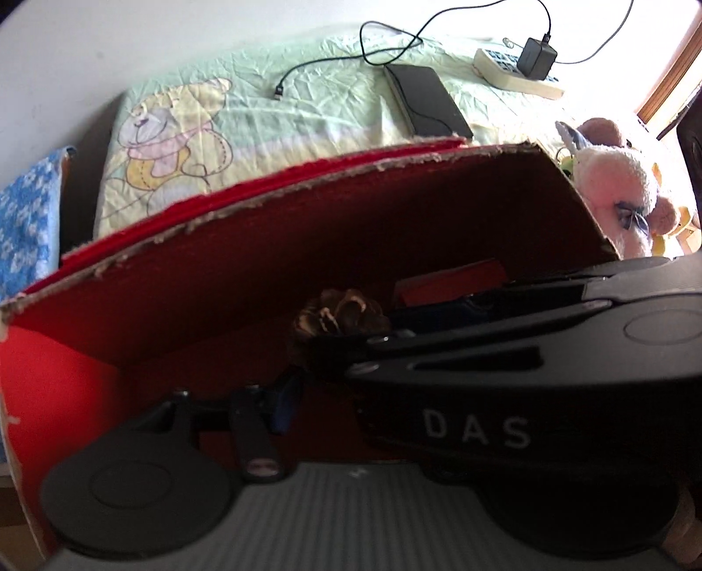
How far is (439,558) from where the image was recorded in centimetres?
3.8

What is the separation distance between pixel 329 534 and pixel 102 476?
49mm

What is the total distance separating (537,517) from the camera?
0.041 meters

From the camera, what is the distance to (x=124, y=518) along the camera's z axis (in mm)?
36

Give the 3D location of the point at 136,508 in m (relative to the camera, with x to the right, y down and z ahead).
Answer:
(-0.040, 0.039, 0.040)

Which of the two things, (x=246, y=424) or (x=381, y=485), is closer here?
(x=381, y=485)

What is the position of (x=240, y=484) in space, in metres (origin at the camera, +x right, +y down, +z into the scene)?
(-0.024, 0.039, 0.056)

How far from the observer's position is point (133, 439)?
60 mm

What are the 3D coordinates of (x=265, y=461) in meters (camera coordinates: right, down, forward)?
(-0.020, 0.036, 0.063)

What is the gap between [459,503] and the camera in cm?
4.9

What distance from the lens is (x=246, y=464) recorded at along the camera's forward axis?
62 millimetres

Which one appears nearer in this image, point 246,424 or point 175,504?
point 175,504

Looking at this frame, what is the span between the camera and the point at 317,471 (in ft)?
0.196

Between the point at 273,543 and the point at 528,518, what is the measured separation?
0.143 feet

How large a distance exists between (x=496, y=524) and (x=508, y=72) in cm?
55.0

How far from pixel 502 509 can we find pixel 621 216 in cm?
25.7

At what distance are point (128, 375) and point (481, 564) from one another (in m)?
0.240

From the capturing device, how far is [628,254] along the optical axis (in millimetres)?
196

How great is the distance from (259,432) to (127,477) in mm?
37

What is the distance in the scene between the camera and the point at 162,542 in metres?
0.035
